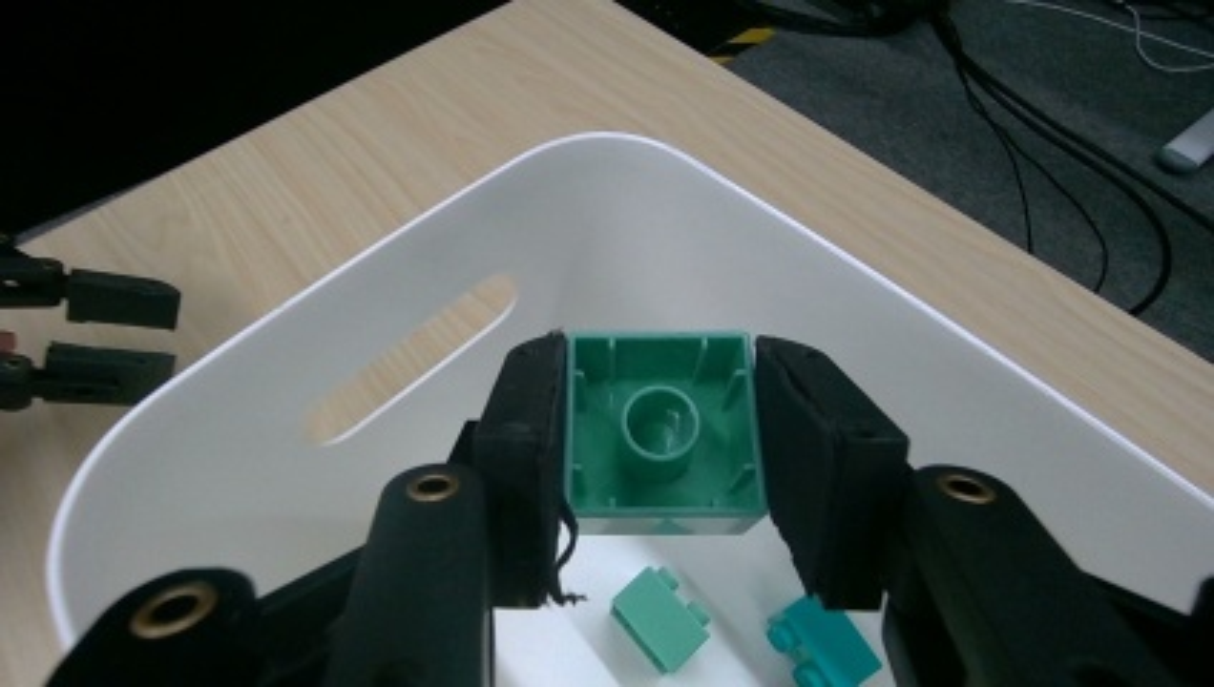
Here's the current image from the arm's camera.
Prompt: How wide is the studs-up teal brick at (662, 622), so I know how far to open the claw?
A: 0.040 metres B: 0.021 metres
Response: B

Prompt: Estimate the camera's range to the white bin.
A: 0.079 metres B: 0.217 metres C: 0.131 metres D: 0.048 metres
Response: B

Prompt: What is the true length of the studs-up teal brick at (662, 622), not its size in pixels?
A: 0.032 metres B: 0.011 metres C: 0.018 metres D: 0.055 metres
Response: A

